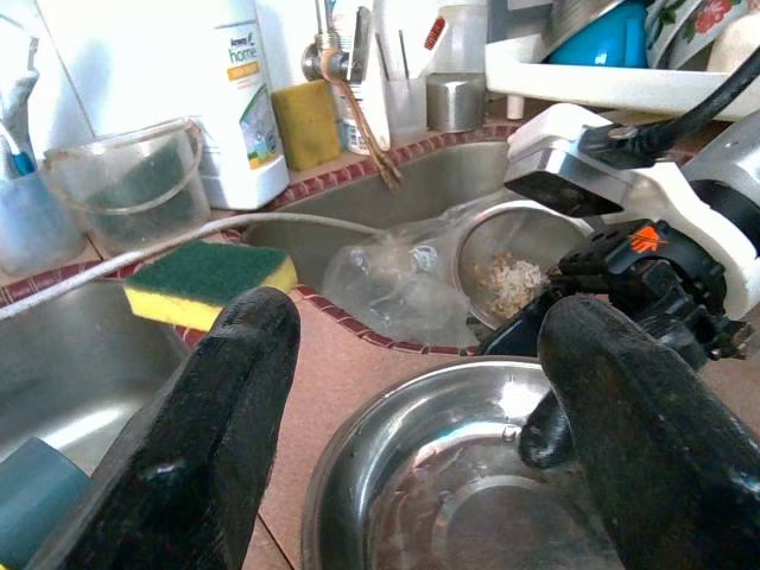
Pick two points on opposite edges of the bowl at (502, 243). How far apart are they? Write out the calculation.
True size ≈ 10.8 cm
Endpoints: (474, 216), (541, 279)
Size in pixels = sqrt((541 - 474)^2 + (279 - 216)^2) = 92 px
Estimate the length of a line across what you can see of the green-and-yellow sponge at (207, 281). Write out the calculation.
True size ≈ 10.1 cm
Endpoints: (139, 315), (275, 249)
Size in pixels = sqrt((275 - 139)^2 + (315 - 249)^2) = 151 px
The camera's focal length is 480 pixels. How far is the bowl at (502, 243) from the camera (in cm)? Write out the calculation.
Depth = focal length * true size / size in pixels = 480 * 10.8 / 92 = 56.3 cm
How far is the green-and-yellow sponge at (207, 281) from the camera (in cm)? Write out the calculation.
Depth = focal length * true size / size in pixels = 480 * 10.1 / 151 = 32.1 cm
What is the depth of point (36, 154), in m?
0.42
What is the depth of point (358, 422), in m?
0.19
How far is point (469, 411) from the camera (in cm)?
20.8
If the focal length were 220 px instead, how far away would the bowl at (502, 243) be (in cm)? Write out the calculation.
Depth = focal length * true size / size in pixels = 220 * 10.8 / 92 = 25.8 cm
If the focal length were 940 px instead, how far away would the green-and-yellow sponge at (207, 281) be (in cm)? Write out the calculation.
Depth = focal length * true size / size in pixels = 940 * 10.1 / 151 = 62.9 cm
